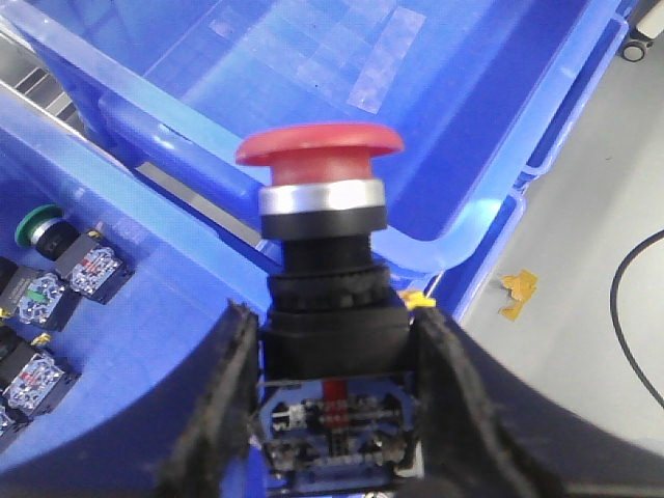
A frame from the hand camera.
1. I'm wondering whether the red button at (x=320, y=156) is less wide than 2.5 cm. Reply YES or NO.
YES
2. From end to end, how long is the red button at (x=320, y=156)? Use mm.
around 37 mm
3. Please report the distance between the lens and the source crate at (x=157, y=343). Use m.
around 0.373 m
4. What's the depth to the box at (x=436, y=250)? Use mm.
around 242 mm
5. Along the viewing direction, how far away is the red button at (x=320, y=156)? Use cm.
around 10.6 cm
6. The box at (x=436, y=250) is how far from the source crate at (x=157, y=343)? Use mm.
around 233 mm
